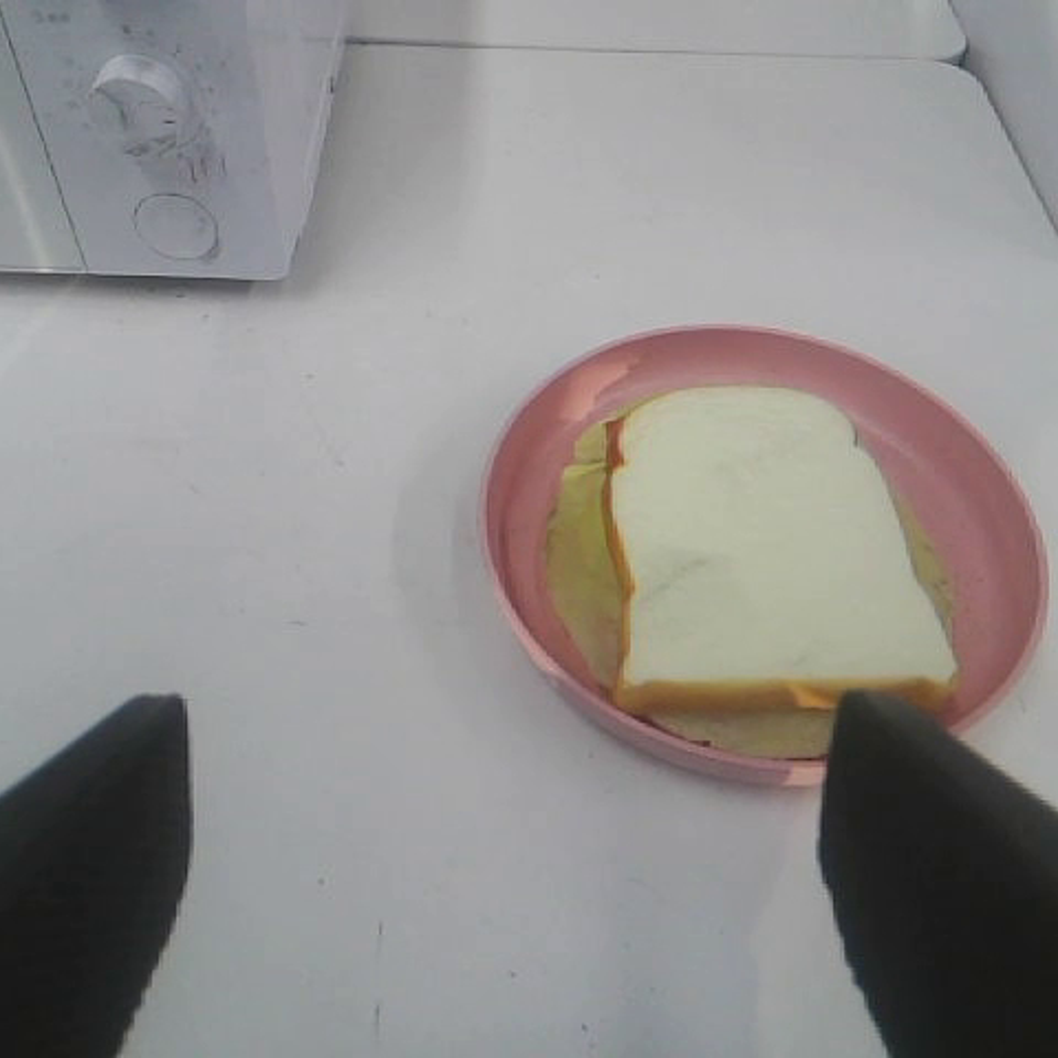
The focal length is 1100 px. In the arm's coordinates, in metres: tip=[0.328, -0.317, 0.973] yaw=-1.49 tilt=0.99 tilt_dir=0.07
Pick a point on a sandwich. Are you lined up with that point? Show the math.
Sandwich: at (765, 563)
Spot straight below the gripper: below the picture
Gap right in the picture ≈ 0.097 m
Gap up in the picture ≈ 0.154 m
Picture right, in the arm's axes = (cos(yaw), sin(yaw)) = (cos(-1.49), sin(-1.49)) = (0.081, -0.997)
Picture up, in the arm's axes = (-sin(yaw), cos(yaw)) = (0.997, 0.081)
Move = gap right * picture right + gap up * picture up = 0.097 * (0.081, -0.997) + 0.154 * (0.997, 0.081) = (0.161, -0.084) m
Goal = tip + move = (0.328, -0.317) + (0.161, -0.084) = (0.489, -0.401) m
Distance to move = sqrt(0.161^2 + (-0.084)^2) = 0.182 m
Lined up (within 0.02 m)? 0.182 >= 0.02, so no
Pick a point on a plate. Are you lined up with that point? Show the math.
Plate: at (523, 472)
Spot straight below the gripper: below the picture
Gap right in the picture ≈ 0.017 m
Gap up in the picture ≈ 0.221 m
Picture right, in the arm's axes = (cos(yaw), sin(yaw)) = (cos(-1.49), sin(-1.49)) = (0.081, -0.997)
Picture up, in the arm's axes = (-sin(yaw), cos(yaw)) = (0.997, 0.081)
Move = gap right * picture right + gap up * picture up = 0.017 * (0.081, -0.997) + 0.221 * (0.997, 0.081) = (0.222, 0.001) m
Goal = tip + move = (0.328, -0.317) + (0.222, 0.001) = (0.550, -0.316) m
Distance to move = sqrt(0.222^2 + 0.001^2) = 0.222 m
Lined up (within 0.02 m)? 0.222 >= 0.02, so no
